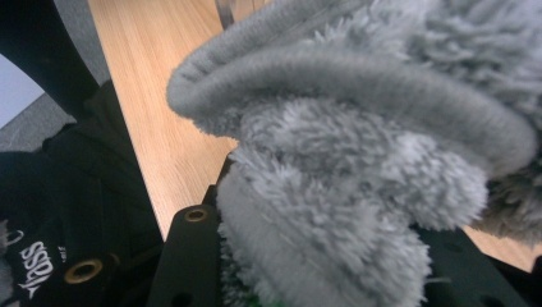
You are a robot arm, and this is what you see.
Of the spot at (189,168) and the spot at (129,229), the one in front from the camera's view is the spot at (189,168).
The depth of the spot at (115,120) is 0.29 metres.
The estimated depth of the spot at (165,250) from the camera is 0.07 metres.
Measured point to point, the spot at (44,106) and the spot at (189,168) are 1.12 metres apart.
